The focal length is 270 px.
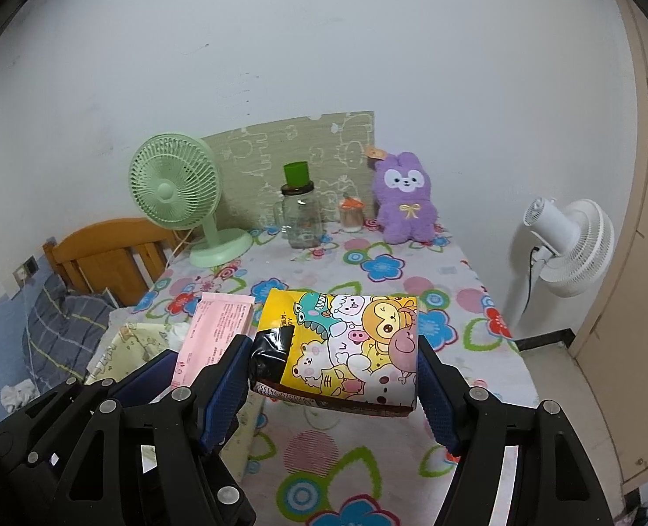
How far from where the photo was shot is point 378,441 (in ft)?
0.774

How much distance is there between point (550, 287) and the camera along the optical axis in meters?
0.537

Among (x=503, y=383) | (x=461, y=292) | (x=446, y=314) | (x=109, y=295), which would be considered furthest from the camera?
(x=109, y=295)

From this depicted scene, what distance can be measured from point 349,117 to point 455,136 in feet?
0.898

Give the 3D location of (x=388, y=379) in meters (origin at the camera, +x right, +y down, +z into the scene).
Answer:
(0.023, 0.043, 0.091)

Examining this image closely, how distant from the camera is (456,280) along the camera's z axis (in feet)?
1.458

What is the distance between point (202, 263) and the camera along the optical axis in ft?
1.985

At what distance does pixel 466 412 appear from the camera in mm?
65

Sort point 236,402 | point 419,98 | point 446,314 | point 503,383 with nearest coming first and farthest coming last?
point 236,402, point 503,383, point 446,314, point 419,98

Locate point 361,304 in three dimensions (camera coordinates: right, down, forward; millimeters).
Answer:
(16, 18, 112)

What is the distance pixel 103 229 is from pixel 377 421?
1022mm

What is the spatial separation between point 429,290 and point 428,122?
422mm

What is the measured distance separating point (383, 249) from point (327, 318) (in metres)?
0.473

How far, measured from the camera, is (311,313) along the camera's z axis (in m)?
0.114

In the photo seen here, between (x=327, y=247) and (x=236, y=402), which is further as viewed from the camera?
(x=327, y=247)

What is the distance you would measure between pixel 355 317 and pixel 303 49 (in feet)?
2.136

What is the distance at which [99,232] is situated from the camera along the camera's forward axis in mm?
735

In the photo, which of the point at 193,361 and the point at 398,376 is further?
the point at 193,361

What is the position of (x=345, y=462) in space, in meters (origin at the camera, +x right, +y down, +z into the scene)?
(0.021, 0.203, 0.221)

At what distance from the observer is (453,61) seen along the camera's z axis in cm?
46.5

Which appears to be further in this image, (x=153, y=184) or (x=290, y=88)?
(x=290, y=88)

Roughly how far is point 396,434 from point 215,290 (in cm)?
42.5

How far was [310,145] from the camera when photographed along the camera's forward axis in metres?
0.622
